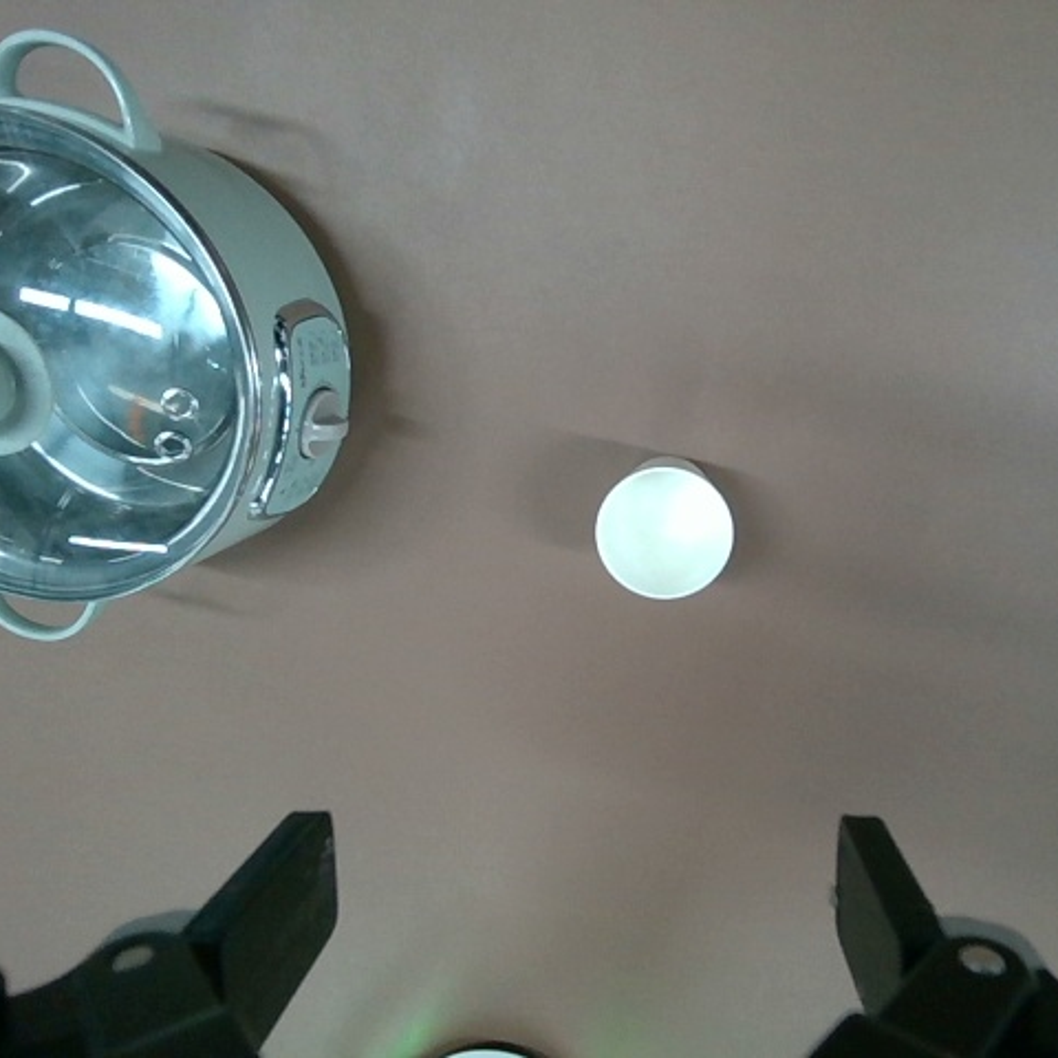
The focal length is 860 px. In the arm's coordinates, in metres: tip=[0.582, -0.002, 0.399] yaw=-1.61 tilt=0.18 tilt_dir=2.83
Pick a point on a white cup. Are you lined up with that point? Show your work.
White cup: at (664, 530)
Going straight down, the gripper lands at: (648, 499)
Offset right in the image ≈ 0.009 m
Offset up in the image ≈ -0.018 m
Image right, in the arm's axes = (cos(yaw), sin(yaw)) = (cos(-1.61), sin(-1.61)) = (-0.039, -0.999)
Image up, in the arm's axes = (-sin(yaw), cos(yaw)) = (0.999, -0.039)
Move = offset right × image right + offset up × image up = 0.009 × (-0.039, -0.999) + (-0.018) × (0.999, -0.039) = (-0.018, -0.008) m
New position = tip + move = (0.582, -0.002) + (-0.018, -0.008) = (0.564, -0.010) m
Distance to move = √((-0.018)² + (-0.008)²) = 0.01970 m
Lined up (within 0.02 m)? 0.01970 < 0.02, so yes
